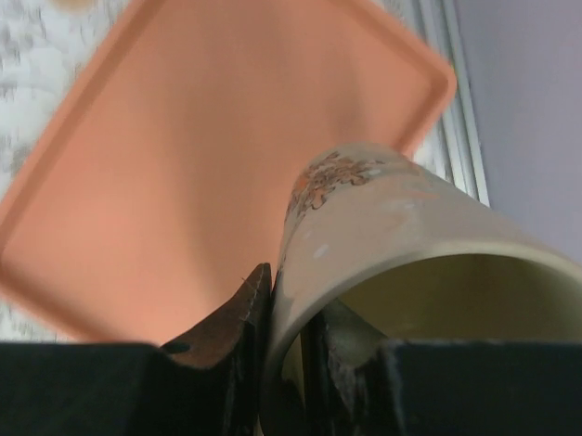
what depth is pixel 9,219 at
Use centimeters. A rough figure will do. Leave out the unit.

29

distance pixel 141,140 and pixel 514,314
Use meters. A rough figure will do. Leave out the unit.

0.27

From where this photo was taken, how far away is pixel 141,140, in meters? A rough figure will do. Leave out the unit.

0.31

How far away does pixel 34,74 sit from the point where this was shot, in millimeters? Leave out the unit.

306

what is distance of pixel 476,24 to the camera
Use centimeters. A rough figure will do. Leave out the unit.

37

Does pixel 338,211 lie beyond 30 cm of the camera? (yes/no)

no

